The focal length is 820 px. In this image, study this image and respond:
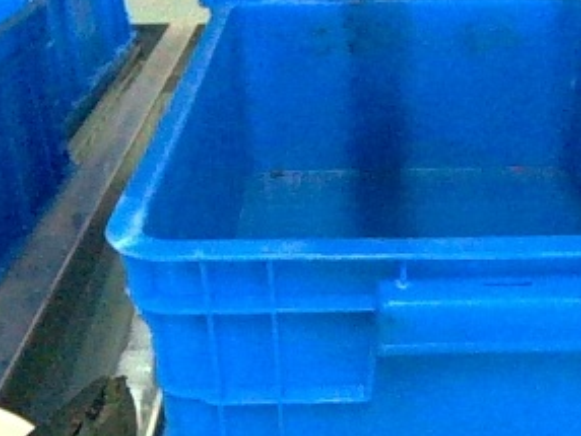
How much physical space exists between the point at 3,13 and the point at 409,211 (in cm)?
40.4

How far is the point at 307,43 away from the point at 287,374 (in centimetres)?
42.8

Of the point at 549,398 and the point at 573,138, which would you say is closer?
the point at 549,398

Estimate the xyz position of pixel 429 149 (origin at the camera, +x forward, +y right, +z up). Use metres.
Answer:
(0.742, 0.128, 0.063)

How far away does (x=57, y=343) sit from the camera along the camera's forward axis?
1.840 feet

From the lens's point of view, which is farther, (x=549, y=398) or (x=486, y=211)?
(x=486, y=211)

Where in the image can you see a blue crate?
(498, 248)

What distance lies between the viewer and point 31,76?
2.316ft

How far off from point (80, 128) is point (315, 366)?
1.968 feet

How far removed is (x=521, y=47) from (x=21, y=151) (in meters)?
0.434

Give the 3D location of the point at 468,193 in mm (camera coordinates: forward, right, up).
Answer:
(733, 162, 22)

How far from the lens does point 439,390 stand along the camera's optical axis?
0.350m

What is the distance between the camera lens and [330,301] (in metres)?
0.329

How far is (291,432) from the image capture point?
36.6 cm

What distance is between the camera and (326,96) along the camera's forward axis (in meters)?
0.736

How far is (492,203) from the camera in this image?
72.1 cm

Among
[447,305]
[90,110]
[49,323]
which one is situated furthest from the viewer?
[90,110]

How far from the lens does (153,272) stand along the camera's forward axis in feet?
1.083
